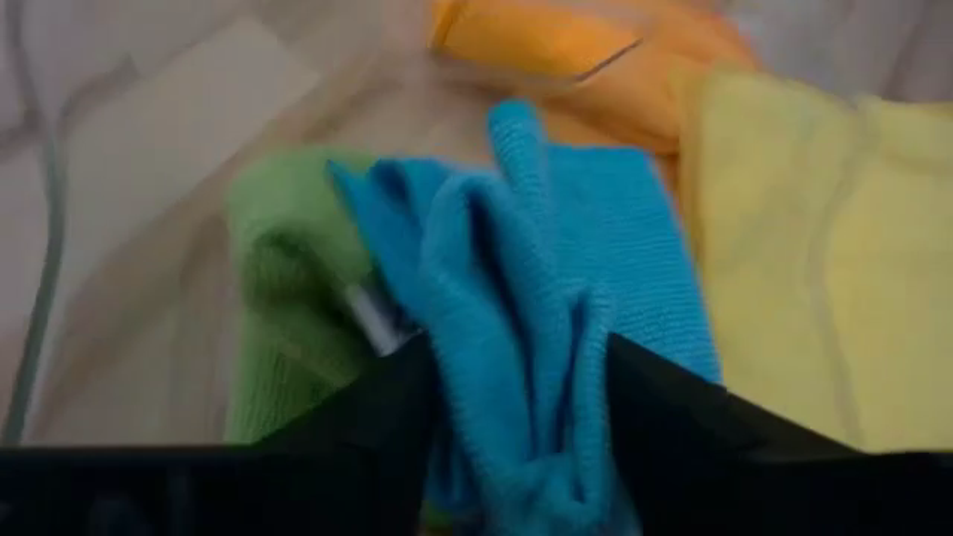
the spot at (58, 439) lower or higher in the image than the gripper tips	Lower
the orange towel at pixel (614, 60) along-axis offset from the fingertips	10.8 centimetres
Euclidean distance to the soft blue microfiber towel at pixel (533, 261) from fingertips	2.5 centimetres
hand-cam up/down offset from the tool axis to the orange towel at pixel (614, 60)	Up 6.9 centimetres
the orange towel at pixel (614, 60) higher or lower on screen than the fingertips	Higher
